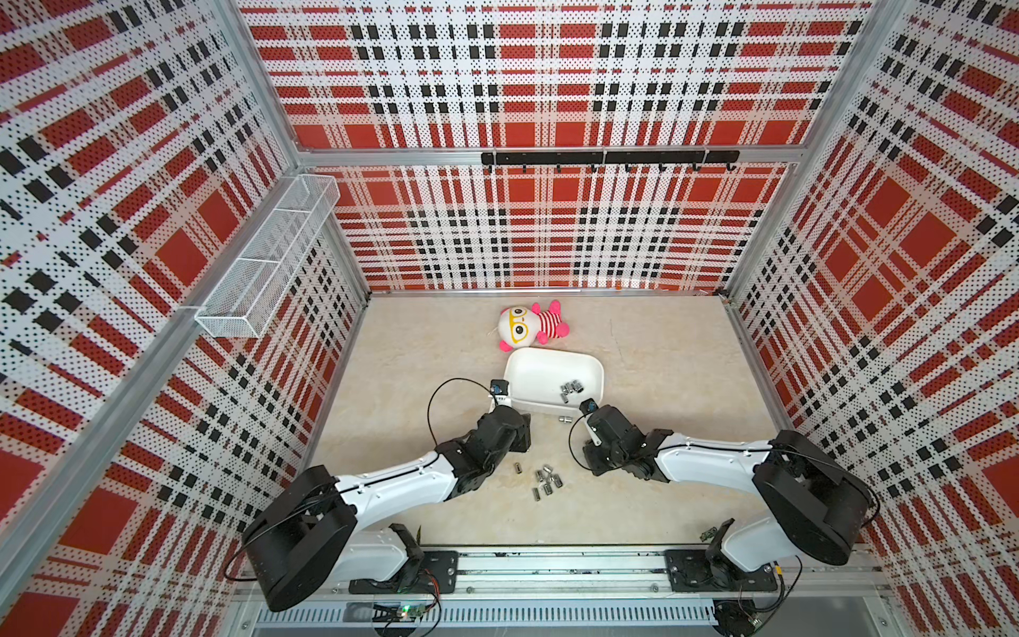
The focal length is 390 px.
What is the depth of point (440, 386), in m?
0.71
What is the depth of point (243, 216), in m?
0.77
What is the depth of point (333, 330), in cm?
111.4
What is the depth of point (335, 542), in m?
0.42
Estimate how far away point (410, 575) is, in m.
0.66
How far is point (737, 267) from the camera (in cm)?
120.5
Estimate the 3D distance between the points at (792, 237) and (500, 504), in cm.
97.5
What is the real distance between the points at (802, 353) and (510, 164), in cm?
86.1
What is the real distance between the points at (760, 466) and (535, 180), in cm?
79.7
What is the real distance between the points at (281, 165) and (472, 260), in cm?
52.9
